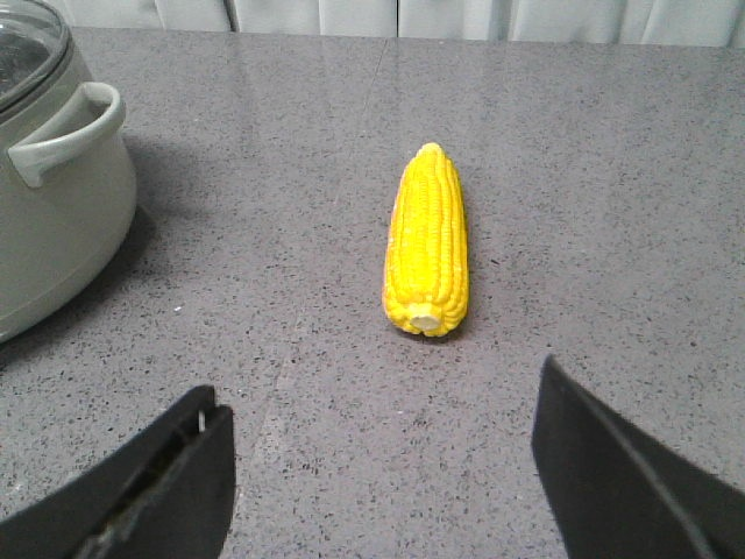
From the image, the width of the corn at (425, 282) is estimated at 4.9 cm.
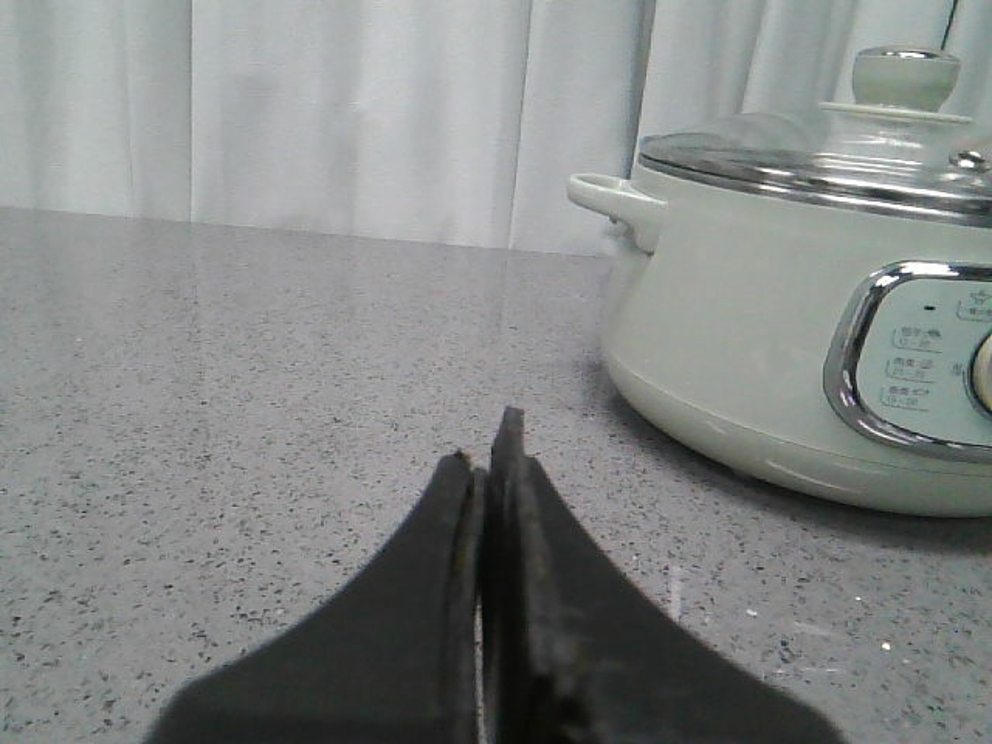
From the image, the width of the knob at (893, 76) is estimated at 2.7 cm.
